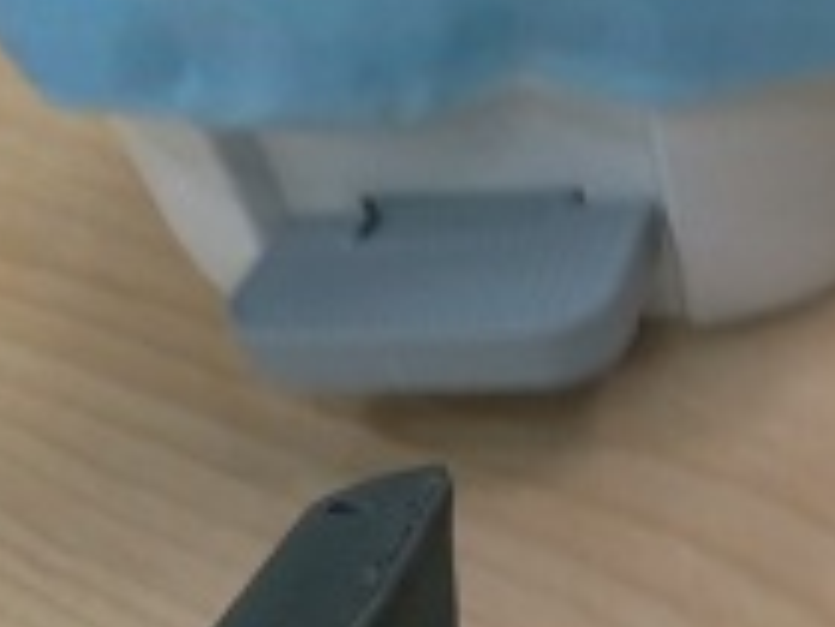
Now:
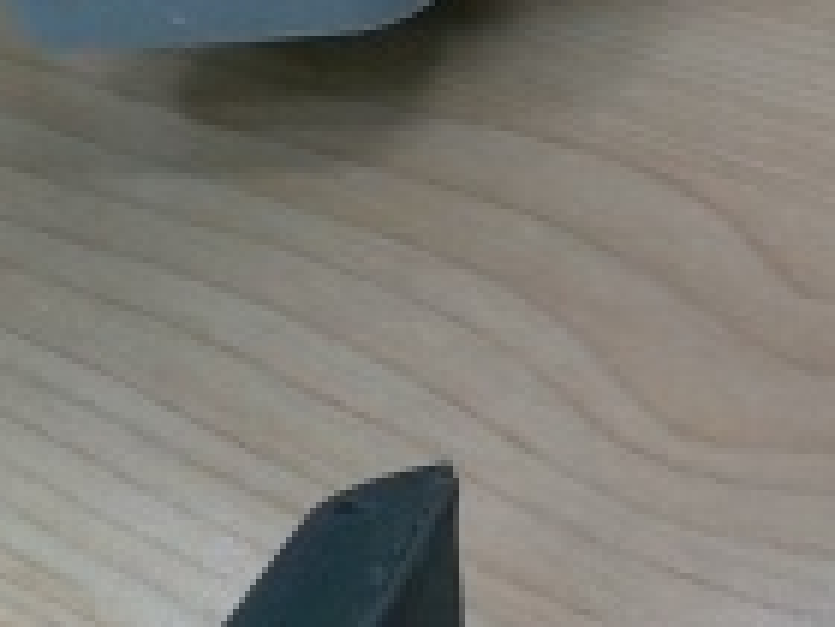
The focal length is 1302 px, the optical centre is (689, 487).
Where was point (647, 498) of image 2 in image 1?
out of view
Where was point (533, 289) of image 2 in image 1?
[693, 609]
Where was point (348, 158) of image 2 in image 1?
[522, 478]
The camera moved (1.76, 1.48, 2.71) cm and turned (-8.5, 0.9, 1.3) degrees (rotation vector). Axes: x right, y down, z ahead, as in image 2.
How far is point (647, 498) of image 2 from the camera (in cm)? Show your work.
Match in image 1: out of view, so can't triangulate
Estimated depth ≈ 14.6 cm
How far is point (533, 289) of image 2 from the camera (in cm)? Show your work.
Match in image 1: (693, 609)
Lens distortion: small
Corrected for the turn = (693, 609) rotated by (8.5, -0.9, -1.3) degrees = (673, 416)
Shift in x = 673 − 533 = 140 px
Pixels from centre = 673 − 689 = -16 px
Depth = (focal length × move right − pixels from centre × move ahead) / shift = (1302 × 1.76 − (-16) × 2.71) / 140 = (2291.52 − (-43.36)) / 140 = 2334.88 / 140 = 16.7 cm
